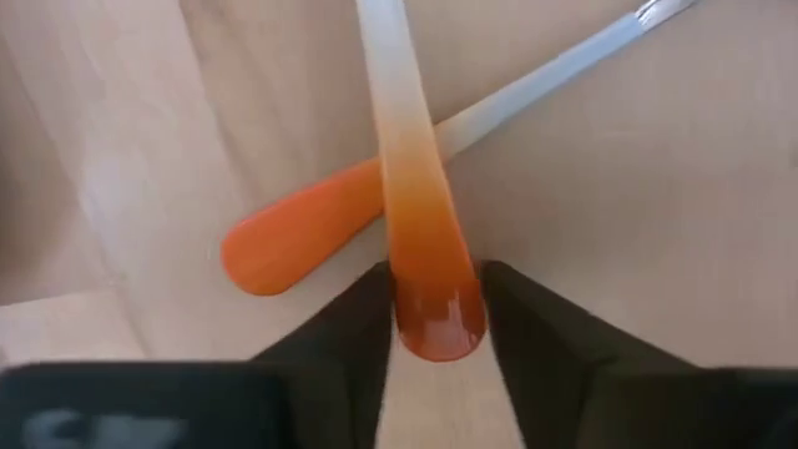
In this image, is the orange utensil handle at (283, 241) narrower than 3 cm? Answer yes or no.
Yes
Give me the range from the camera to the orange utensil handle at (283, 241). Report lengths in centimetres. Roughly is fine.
10 cm
